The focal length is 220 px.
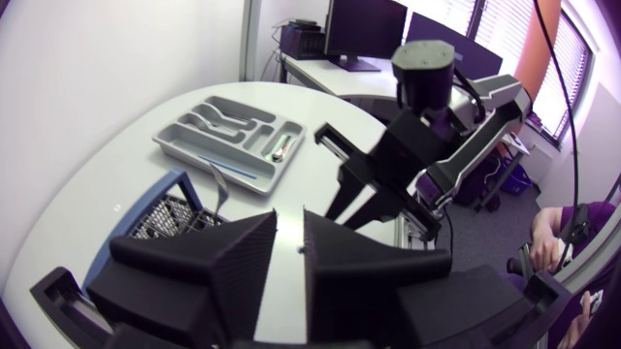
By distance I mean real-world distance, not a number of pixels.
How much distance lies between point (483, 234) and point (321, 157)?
174.1 cm

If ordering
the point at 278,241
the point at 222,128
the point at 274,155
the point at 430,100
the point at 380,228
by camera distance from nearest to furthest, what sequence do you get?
the point at 430,100, the point at 278,241, the point at 380,228, the point at 274,155, the point at 222,128

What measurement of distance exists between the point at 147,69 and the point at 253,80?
1.647 feet

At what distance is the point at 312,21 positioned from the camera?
119.4cm

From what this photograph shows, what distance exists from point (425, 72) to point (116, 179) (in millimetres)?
661

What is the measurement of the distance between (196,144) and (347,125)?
50.3 cm

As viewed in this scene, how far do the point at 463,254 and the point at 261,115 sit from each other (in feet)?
5.244

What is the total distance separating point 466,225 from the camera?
1354mm

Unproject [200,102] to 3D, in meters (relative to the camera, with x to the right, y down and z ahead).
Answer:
(-0.327, -0.181, 0.644)

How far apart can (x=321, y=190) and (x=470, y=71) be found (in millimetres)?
1675

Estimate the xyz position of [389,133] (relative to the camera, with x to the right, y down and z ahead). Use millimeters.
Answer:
(65, -18, 153)

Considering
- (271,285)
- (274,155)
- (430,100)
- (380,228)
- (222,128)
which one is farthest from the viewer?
(222,128)

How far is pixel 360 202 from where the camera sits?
506 mm

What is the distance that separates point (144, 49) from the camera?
0.563m

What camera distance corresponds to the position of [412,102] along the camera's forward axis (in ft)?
0.590

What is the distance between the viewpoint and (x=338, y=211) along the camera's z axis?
18.8 centimetres

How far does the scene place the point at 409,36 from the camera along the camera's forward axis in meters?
1.305

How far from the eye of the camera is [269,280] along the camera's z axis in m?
0.339

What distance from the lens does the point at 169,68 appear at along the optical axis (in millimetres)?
726

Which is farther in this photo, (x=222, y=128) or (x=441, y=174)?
(x=222, y=128)

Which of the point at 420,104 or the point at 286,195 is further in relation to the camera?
the point at 286,195

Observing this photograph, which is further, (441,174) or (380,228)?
(380,228)

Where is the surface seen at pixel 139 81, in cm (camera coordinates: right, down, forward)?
(-58.8, -27.7, 60.4)
